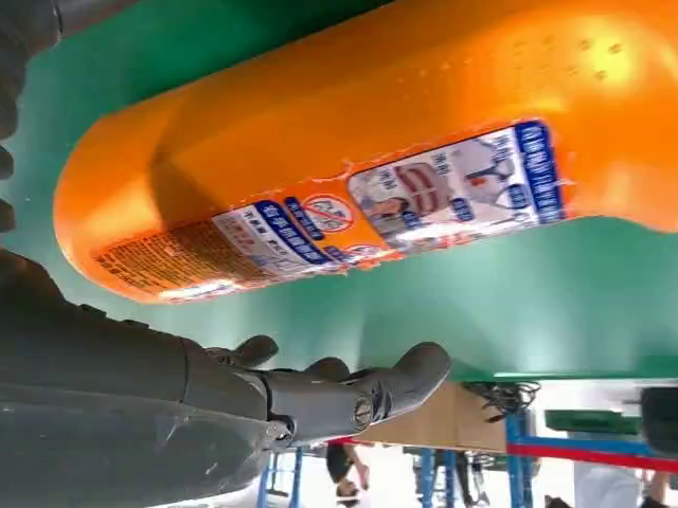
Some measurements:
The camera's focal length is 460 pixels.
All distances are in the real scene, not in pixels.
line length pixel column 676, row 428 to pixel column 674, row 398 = 0.045 m
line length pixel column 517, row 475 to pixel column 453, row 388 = 1.863 m
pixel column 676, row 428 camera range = 0.716 m
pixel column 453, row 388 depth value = 0.753 m
